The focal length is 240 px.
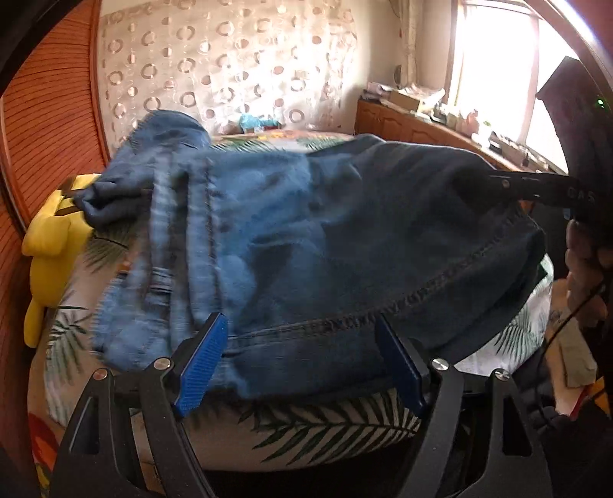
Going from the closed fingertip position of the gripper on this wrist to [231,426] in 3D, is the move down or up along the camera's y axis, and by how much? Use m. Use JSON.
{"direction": "down", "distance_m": 0.059}

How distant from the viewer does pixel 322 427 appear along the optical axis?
108mm

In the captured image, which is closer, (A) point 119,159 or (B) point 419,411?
(B) point 419,411

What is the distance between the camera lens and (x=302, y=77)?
5.209 feet

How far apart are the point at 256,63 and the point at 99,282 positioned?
6.664 ft

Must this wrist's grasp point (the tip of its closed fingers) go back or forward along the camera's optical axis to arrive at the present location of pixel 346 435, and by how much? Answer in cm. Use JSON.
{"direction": "back", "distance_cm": 2.6}

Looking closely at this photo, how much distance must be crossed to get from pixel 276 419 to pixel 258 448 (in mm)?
21

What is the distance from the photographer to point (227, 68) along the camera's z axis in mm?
1360

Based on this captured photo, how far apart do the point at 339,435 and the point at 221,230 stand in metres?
0.150

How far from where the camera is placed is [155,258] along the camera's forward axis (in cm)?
13.9

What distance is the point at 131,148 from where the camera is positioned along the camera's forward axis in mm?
273

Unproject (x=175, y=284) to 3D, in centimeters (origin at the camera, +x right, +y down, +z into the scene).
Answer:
(-7.6, 1.6, 12.9)

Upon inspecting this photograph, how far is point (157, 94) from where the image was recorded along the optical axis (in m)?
1.283

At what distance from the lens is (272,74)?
151.6cm

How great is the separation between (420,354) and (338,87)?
2.290m

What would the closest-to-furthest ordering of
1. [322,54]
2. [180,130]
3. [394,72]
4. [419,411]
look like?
[419,411] < [180,130] < [322,54] < [394,72]

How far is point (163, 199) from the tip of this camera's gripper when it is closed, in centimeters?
14.6

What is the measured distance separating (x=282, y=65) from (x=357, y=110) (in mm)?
846

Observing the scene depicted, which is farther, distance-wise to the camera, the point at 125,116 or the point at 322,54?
the point at 322,54

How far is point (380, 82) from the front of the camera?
177.5cm

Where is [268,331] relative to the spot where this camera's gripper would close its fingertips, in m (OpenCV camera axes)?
(-0.016, 0.003, -0.015)

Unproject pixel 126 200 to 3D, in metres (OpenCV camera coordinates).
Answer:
(-0.188, -0.062, 0.198)

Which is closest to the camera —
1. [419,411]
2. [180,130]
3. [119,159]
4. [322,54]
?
[419,411]

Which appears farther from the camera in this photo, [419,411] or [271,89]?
[271,89]

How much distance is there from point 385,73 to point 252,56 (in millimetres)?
1303

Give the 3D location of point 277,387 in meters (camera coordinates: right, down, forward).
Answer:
(-0.011, 0.062, 0.101)

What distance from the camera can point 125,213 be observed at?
201mm
